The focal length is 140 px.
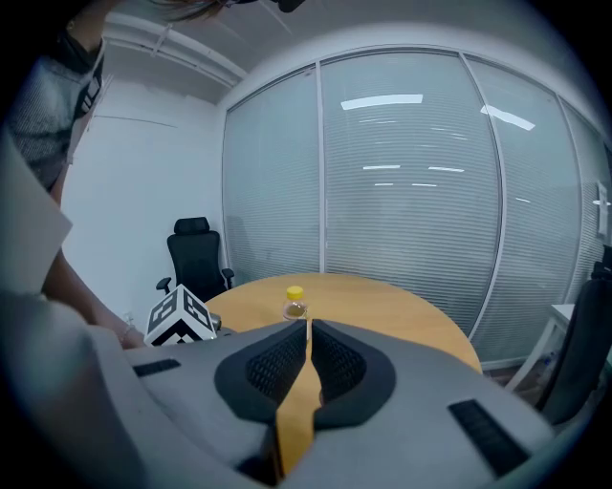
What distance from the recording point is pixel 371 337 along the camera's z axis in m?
0.070

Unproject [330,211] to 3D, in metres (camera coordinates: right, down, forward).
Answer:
(0.136, -0.213, 0.870)

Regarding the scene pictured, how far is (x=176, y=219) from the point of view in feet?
3.633

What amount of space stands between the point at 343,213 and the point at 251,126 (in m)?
1.127

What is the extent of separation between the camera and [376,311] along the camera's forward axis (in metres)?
0.494

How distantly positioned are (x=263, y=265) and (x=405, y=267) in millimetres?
1057

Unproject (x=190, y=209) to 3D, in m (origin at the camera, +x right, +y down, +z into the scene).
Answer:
(-1.201, -0.374, 1.220)

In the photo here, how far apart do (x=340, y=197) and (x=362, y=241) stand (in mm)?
291

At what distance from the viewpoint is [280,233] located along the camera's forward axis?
3.496ft

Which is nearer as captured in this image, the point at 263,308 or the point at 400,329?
the point at 400,329

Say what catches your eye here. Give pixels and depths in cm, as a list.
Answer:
- small juice bottle [295,304]: 33.2 cm

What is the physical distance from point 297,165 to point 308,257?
636mm

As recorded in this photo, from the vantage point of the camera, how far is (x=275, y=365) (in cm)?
6.6

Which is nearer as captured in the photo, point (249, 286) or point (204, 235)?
point (249, 286)

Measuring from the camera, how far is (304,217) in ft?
3.133

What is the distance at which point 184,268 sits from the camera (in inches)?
44.16

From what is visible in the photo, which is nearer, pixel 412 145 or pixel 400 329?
pixel 400 329

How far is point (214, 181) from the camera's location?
1314 mm
